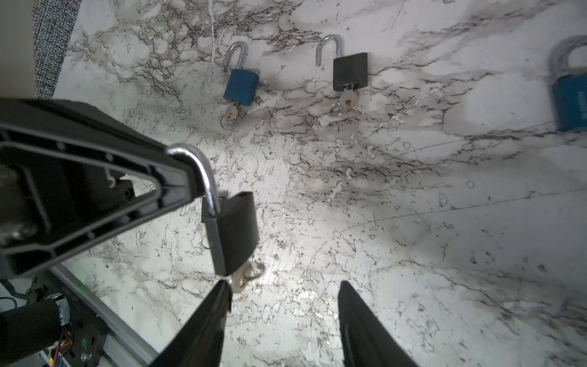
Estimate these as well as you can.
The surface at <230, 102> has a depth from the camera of 258 mm.
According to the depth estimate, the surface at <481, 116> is 165 mm from the camera.
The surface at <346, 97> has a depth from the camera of 196 mm.
